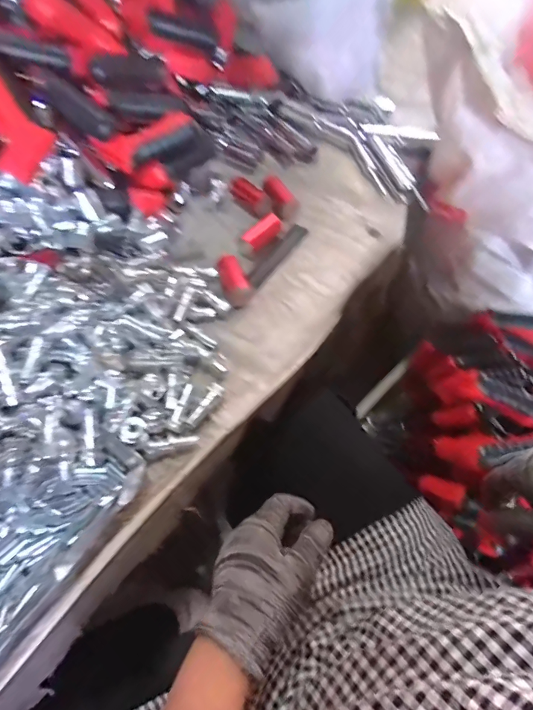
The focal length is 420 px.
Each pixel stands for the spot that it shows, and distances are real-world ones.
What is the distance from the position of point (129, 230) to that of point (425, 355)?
20.28 inches

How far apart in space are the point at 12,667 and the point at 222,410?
0.857 ft

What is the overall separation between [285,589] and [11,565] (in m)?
0.233

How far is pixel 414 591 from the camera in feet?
1.431

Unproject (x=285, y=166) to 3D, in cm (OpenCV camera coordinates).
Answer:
(3.0, -30.2, 67.2)

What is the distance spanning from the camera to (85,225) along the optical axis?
50.0 centimetres

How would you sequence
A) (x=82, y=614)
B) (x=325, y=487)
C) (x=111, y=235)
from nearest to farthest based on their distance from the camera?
(x=82, y=614) → (x=111, y=235) → (x=325, y=487)

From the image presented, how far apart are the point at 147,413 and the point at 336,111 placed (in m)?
0.640

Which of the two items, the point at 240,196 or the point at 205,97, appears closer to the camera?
the point at 240,196

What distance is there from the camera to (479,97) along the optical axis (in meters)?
0.476

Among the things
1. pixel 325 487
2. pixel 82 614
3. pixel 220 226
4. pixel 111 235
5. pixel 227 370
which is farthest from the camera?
pixel 325 487

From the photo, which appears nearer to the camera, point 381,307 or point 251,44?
point 251,44

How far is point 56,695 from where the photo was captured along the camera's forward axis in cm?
51.4

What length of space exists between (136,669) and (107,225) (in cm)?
62.0

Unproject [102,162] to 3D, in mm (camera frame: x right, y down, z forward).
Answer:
(-218, -256, 557)

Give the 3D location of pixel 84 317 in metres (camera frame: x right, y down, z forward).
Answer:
(-0.173, -0.036, 0.399)

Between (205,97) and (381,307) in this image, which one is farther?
(381,307)

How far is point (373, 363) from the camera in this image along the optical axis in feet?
3.860

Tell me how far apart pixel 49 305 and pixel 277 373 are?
23.7 cm

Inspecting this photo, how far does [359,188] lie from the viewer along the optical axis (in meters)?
0.650

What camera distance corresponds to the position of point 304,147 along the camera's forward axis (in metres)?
0.668

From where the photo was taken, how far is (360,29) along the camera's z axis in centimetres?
72.0

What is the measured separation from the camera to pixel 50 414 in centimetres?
36.3
